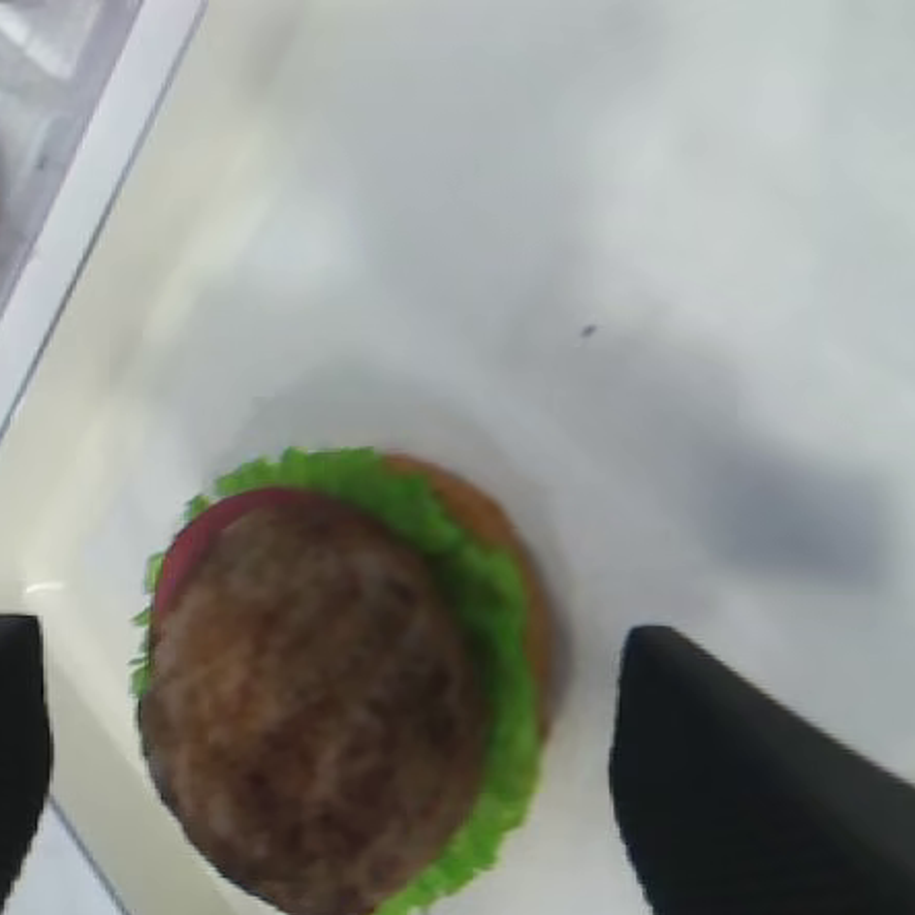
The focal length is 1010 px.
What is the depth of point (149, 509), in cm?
31.1
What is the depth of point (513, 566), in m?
0.22
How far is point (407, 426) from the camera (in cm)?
25.3
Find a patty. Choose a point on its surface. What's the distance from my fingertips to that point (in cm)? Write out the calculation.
Where the fingertips would meet: at (342, 671), depth ≈ 12.2 cm
Patty: at (314, 707), depth ≈ 20.9 cm
Ahead = object depth − fingertip depth = 20.9 − 12.2 = 8.7 cm
Right of the fingertips ≈ -0.6 cm
Down from the fingertips ≈ 2.5 cm
Total distance = √(ahead² + right² + down²) = √(8.7² + (-0.6)² + 2.5²) = 9.1 cm
